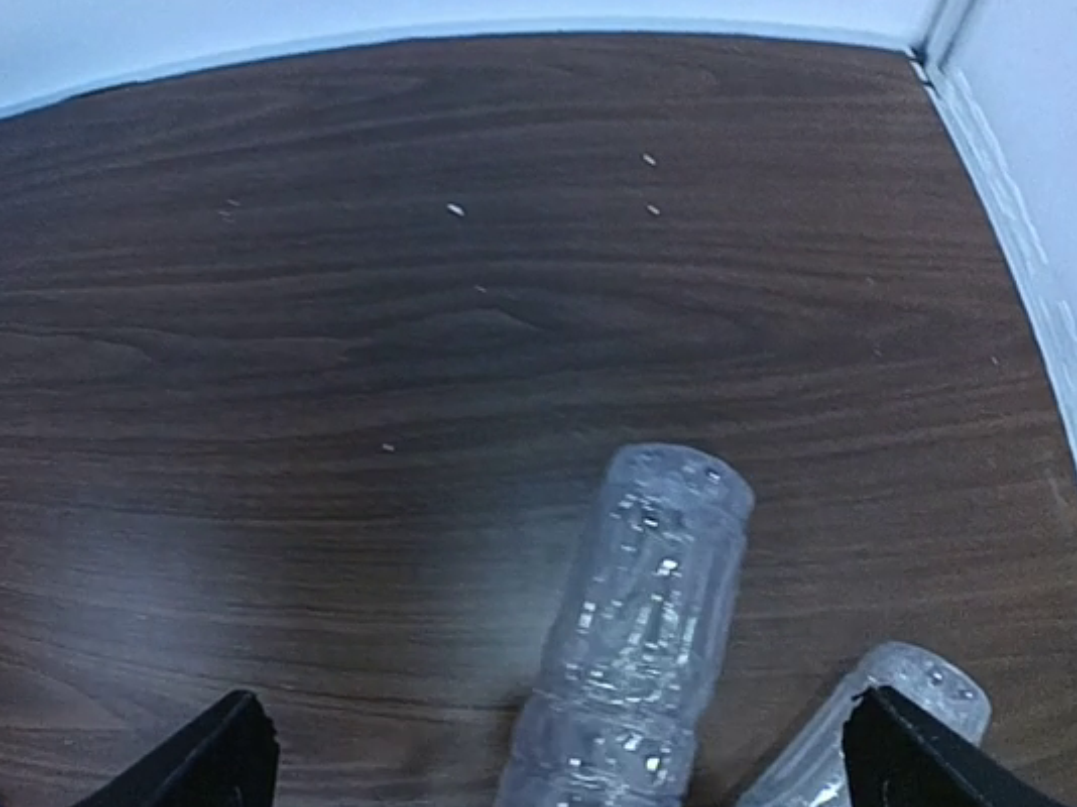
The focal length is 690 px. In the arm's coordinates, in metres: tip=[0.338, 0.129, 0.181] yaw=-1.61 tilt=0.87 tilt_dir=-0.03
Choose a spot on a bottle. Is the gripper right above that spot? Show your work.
Bottle: pixel (602, 763)
Going straight down, the gripper lands at: (567, 717)
Offset right in the image ≈ 0.011 m
Offset up in the image ≈ -0.017 m
Image right, in the arm's axes = (cos(yaw), sin(yaw)) = (cos(-1.61), sin(-1.61)) = (-0.039, -0.999)
Image up, in the arm's axes = (-sin(yaw), cos(yaw)) = (0.999, -0.039)
Move = offset right × image right + offset up × image up = 0.011 × (-0.039, -0.999) + (-0.017) × (0.999, -0.039) = (-0.017, -0.010) m
Target = tip + move = (0.338, 0.129) + (-0.017, -0.010) = (0.321, 0.119) m
Length of the move = √((-0.017)² + (-0.010)²) = 0.01972 m
Lined up (within 0.02 m)? 0.01972 < 0.02, so yes
